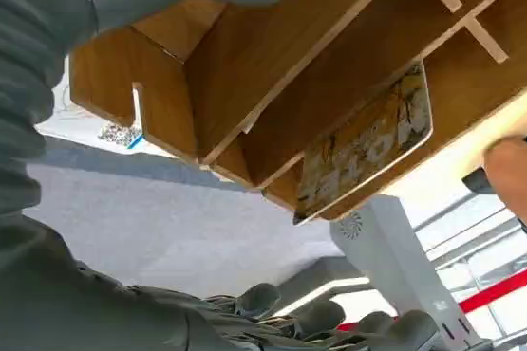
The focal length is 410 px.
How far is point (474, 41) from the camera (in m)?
0.14
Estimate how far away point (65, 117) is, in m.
0.22
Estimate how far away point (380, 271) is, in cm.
122.6
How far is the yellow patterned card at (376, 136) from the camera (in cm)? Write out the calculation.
Actual size ≈ 5.4 cm
Edge pixels: (297, 199), (428, 96)
Size in the image = √((428 − 297)² + (199 − 96)²) = 167 px
Distance = focal length × actual size ÷ size in the image = 410 × 5.4 ÷ 167 = 13.3 cm
